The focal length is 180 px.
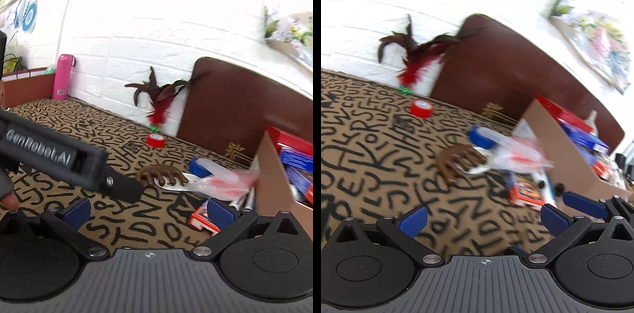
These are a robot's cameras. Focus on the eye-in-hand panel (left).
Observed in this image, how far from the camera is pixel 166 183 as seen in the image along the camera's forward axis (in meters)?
0.32

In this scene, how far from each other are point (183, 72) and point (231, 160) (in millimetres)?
286

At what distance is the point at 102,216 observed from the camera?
0.23 m

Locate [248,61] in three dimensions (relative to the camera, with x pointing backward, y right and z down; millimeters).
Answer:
(-390, 251, -255)

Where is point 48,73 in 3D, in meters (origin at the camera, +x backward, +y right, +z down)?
(-0.602, -0.456, -0.354)

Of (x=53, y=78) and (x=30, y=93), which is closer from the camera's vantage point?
(x=30, y=93)

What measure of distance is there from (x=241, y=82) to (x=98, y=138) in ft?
1.29

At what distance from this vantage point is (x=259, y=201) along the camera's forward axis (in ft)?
0.81

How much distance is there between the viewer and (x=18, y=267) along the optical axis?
0.04 m

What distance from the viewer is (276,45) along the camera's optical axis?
12.61 inches

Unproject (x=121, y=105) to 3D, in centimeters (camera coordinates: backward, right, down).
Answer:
(-61.1, -12.4, -18.1)

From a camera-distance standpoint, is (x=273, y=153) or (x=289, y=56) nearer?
(x=273, y=153)

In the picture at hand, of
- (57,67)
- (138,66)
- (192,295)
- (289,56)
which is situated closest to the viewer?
(192,295)

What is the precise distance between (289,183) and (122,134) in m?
0.39

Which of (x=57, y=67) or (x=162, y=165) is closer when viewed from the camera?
(x=162, y=165)

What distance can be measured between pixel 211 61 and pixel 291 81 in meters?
0.23

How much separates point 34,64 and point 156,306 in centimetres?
117.0

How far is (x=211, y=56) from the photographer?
1.407 ft

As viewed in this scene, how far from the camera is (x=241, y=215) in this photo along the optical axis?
0.288 feet

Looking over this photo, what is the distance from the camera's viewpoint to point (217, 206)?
4.42 inches

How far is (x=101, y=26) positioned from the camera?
52.8 cm

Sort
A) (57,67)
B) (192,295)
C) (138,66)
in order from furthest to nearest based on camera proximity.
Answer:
(57,67), (138,66), (192,295)

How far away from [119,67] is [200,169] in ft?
1.49
